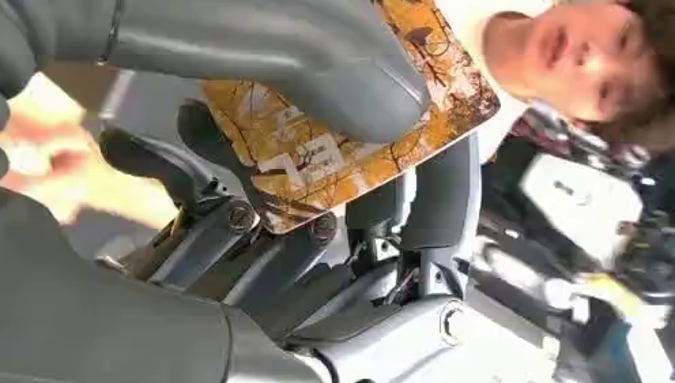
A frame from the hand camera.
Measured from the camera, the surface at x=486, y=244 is 1.89 m away.
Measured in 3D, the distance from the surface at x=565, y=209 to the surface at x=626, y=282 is 0.33 m.
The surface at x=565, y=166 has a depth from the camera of 1.82 m.
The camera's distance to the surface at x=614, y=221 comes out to 1.74 m.
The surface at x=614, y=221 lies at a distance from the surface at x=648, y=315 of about 0.33 m.
